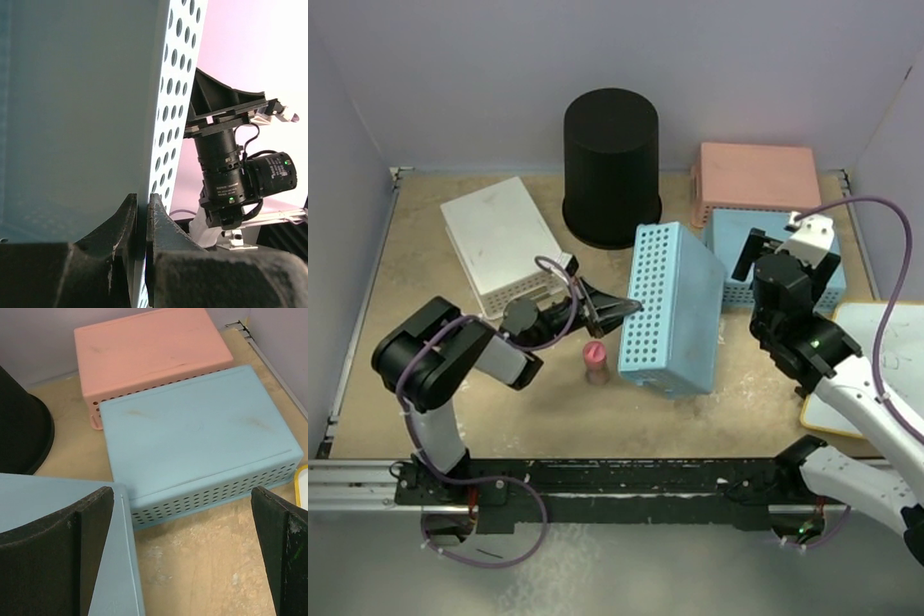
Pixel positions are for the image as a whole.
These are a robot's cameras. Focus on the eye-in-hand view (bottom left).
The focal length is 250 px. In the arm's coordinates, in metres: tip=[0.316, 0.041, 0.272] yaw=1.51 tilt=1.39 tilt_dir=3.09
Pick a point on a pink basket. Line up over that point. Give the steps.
Pink basket: at (147, 353)
Going straight down, the gripper lands at: (194, 558)
Offset right in the picture ≈ -0.075 m
Offset up in the picture ≈ 0.338 m
Picture right, in the arm's axes = (cos(yaw), sin(yaw)) = (cos(1.51), sin(1.51)) = (0.061, 0.998)
Picture up, in the arm's axes = (-sin(yaw), cos(yaw)) = (-0.998, 0.061)
Move = offset right × picture right + offset up × picture up = -0.075 × (0.061, 0.998) + 0.338 × (-0.998, 0.061) = (-0.342, -0.054) m
New position = tip + move = (0.316, 0.041) + (-0.342, -0.054) = (-0.026, -0.013) m
Length of the move = √((-0.342)² + (-0.054)²) = 0.346 m
Lined up already (within 0.02 m)? 0.346 ≥ 0.02, so no
